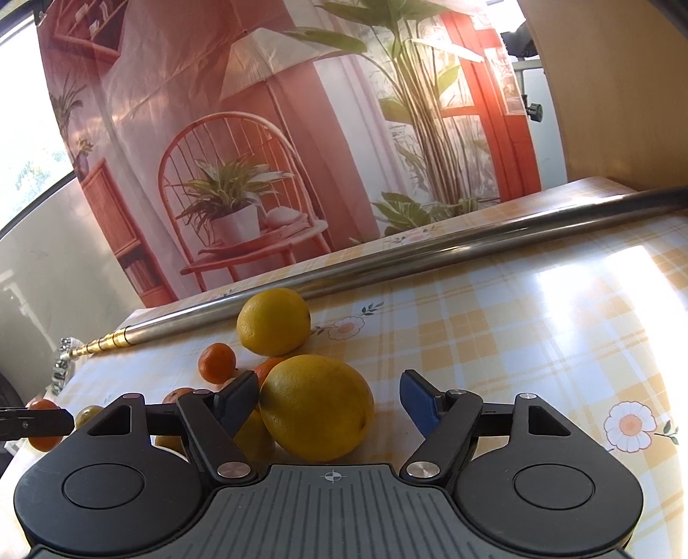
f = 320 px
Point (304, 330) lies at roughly 247 millimetres from the camera.
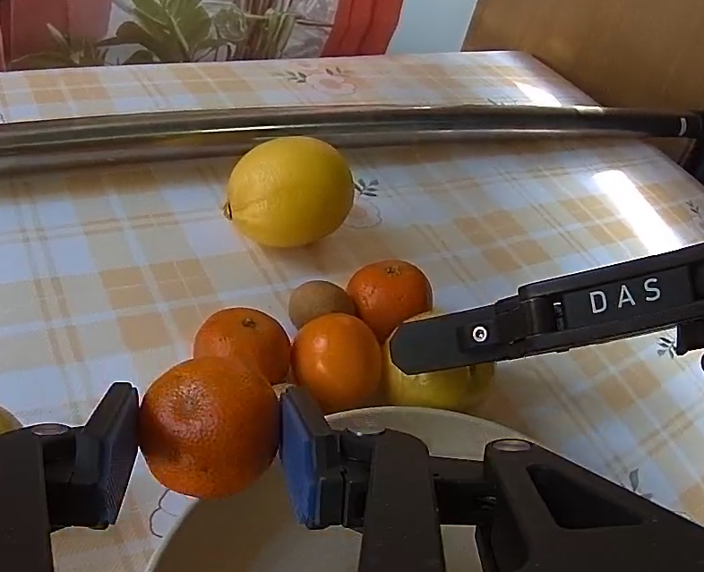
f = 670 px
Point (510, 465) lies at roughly 97 millimetres from the camera.
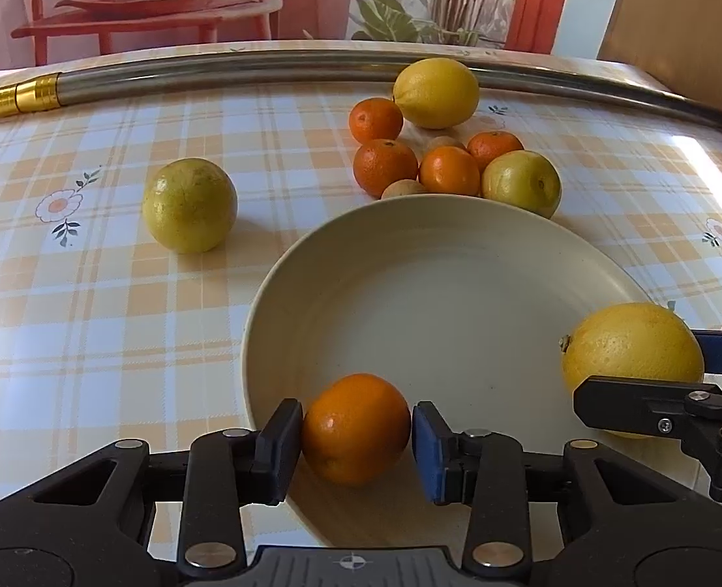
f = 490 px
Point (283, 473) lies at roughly 107 millimetres from the camera.
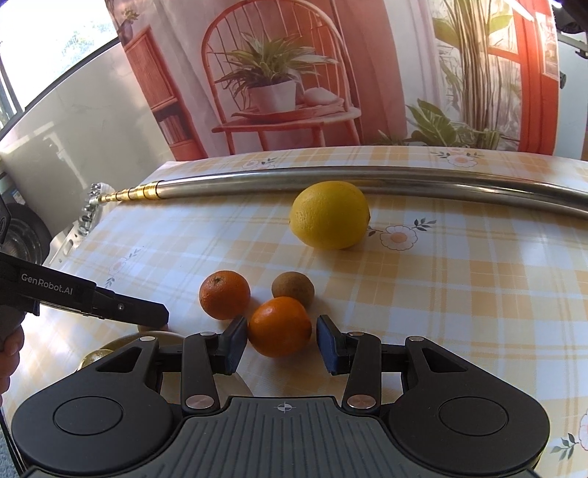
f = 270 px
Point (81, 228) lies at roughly 558 millimetres from the camera.
